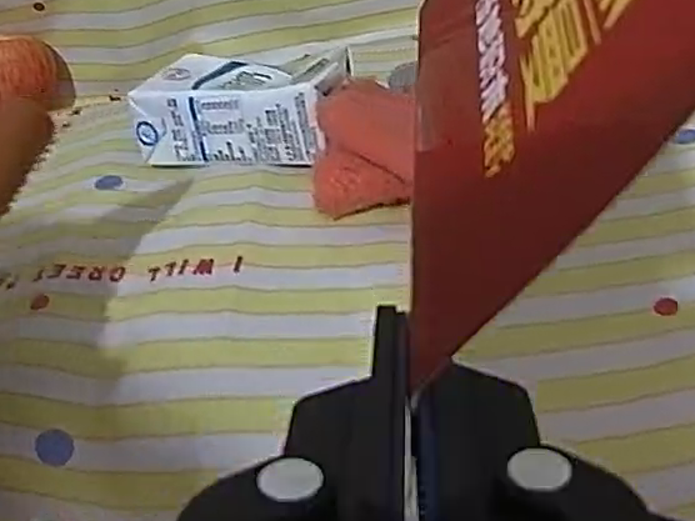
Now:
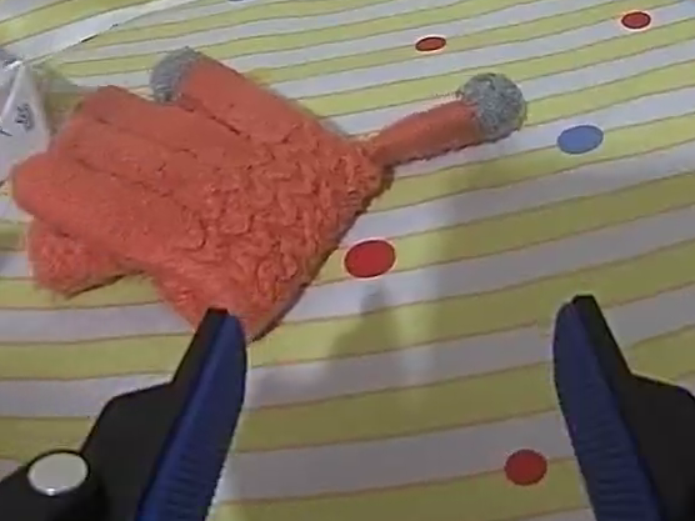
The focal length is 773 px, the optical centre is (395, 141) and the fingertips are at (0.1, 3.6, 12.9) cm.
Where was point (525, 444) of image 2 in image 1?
[666, 294]
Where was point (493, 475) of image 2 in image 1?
[645, 311]
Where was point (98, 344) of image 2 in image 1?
[368, 246]
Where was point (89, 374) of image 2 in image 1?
[361, 264]
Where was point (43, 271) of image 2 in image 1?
[323, 198]
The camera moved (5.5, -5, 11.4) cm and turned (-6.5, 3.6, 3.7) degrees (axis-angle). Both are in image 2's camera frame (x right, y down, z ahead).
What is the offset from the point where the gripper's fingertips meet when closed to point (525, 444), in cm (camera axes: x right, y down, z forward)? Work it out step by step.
Same point in image 1: (666, 294)
Lens distortion: large, but it has little effect on this depth
Without the rotation = (666, 294) rotated by (6.5, -3.6, -3.7) degrees = (615, 187)
Disparity in y = 187 - 444 = -257 px
Pixels from centre = 187 - 141 = 46 px
Depth = (focal length * move down - pixels from centre * move ahead) / disparity = (773 * (-5) - 46 * 11.4) / (-257) = (-3865 - 524.4) / (-257) = -4389.4 / (-257) = 17.1 cm
Right of the camera: about 3.1 cm
Down from the camera: about 7.1 cm
Offset = (right, down, depth) - fingertips = (3.1, 7.1, 17.1) - (0.1, 3.6, 12.9) = (3.0, 3.5, 4.2) cm
If I closed now, would that point be between the fingertips? no
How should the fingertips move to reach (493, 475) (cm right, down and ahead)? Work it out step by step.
Same point in image 1: (645, 311)
Lens distortion: large, but it has little effect on this depth
Without the rotation = (645, 311) rotated by (6.5, -3.6, -3.7) degrees = (596, 204)
Disparity in y = 204 - 475 = -271 px
Pixels from centre = 204 - 141 = 63 px
Depth = (focal length * move down - pixels from centre * move ahead) / disparity = (773 * (-5) - 63 * 11.4) / (-271) = (-3865 - 718.2) / (-271) = -4583.2 / (-271) = 16.9 cm
Right of the camera: about 2.3 cm
Down from the camera: about 7.9 cm
Offset = (right, down, depth) - fingertips = (2.3, 7.9, 16.9) - (0.1, 3.6, 12.9) = (2.2, 4.3, 4.0) cm
If I closed now, would that point be between the fingertips? no
